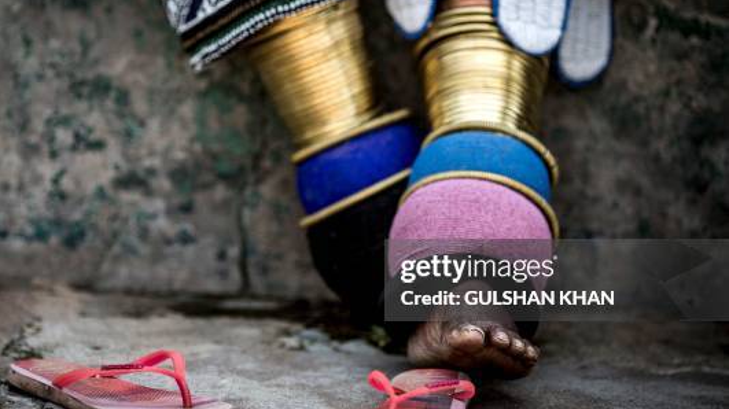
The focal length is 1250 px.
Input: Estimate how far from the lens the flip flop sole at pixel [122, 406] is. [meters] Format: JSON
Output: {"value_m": 1.10}
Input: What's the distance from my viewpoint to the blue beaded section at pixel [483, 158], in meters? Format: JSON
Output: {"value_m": 1.29}
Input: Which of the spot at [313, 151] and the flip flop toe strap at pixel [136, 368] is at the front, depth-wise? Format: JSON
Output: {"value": "flip flop toe strap at pixel [136, 368]"}
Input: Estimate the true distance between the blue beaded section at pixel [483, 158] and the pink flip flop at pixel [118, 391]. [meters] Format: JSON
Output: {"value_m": 0.44}
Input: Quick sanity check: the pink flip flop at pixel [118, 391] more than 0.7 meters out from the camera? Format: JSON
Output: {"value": true}
